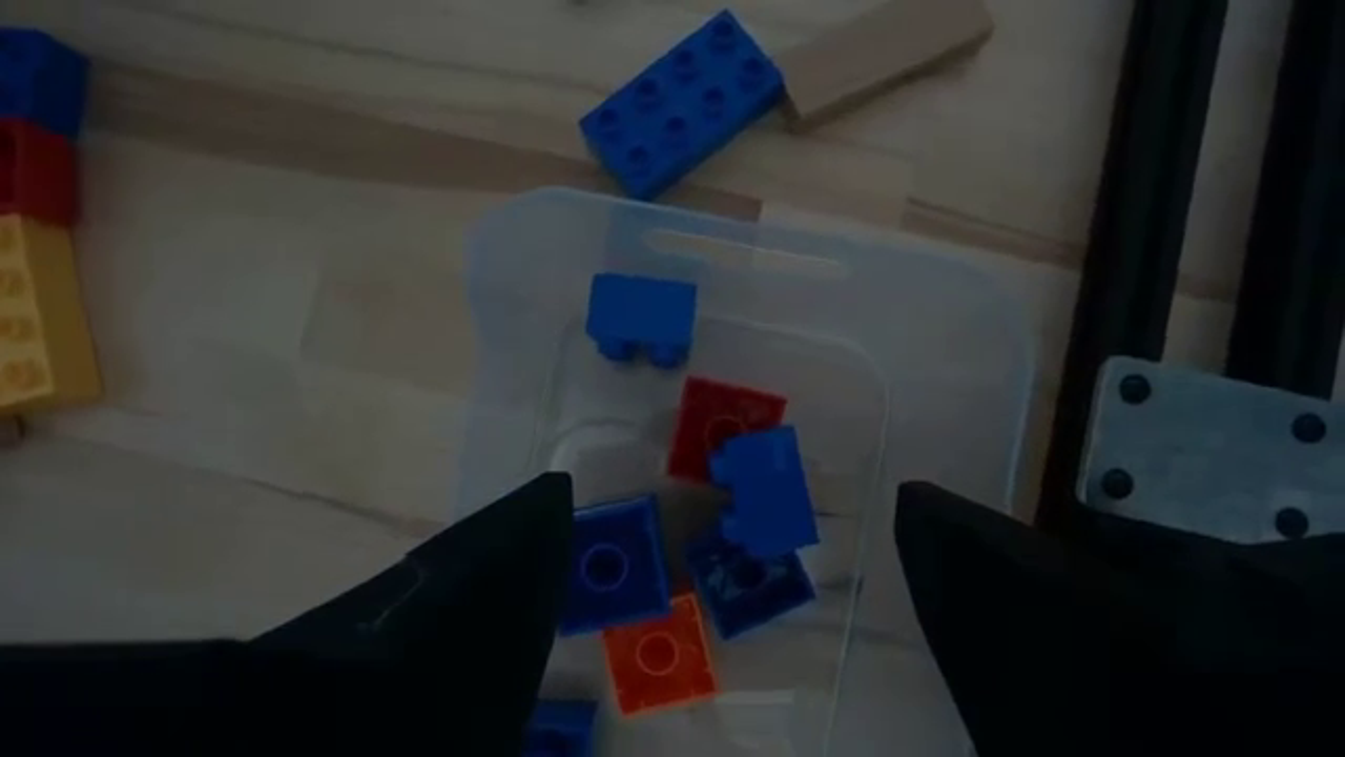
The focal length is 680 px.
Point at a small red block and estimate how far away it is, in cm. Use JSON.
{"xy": [660, 669], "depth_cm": 21.1}
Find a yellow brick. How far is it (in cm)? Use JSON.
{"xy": [49, 364], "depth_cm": 22.7}
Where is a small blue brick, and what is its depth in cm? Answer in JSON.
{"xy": [711, 85], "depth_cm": 22.4}
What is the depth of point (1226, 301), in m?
0.240
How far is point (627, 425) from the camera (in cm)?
24.0
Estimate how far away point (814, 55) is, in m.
0.233
